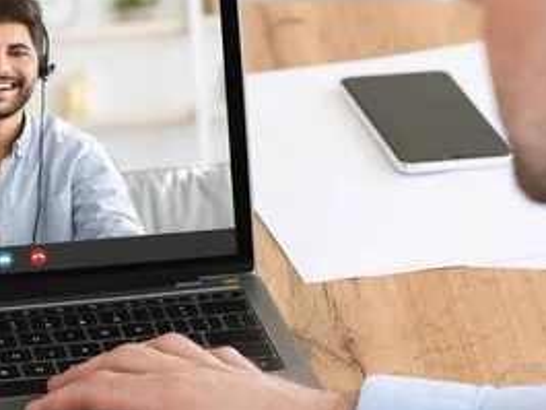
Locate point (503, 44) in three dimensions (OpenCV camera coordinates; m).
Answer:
(0.11, -0.08, 0.96)

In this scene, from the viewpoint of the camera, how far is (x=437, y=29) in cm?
199

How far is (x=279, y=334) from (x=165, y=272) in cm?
10

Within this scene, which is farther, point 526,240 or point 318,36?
point 318,36

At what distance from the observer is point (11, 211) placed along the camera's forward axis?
1407 millimetres

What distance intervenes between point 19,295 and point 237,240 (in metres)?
0.17

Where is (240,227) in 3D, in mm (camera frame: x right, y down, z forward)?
(-24, 17, 1454)

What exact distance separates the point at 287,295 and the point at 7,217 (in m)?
0.23

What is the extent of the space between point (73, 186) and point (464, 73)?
59cm

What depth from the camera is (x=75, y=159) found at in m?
1.40

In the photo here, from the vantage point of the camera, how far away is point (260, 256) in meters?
1.55

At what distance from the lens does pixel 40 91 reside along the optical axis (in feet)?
4.57

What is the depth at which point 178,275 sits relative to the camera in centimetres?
145

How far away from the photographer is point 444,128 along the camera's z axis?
1.75m

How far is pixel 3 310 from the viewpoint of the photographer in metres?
1.40

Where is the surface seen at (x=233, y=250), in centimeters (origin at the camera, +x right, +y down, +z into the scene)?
(-3, 3, 146)

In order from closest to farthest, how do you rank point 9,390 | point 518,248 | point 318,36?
1. point 9,390
2. point 518,248
3. point 318,36

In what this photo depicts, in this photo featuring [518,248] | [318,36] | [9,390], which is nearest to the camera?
[9,390]

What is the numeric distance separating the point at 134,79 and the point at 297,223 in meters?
0.25

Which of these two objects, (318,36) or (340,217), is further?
(318,36)

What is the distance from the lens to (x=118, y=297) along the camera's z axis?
143cm

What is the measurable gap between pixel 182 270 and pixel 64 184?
11cm

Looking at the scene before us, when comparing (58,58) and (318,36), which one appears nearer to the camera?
(58,58)
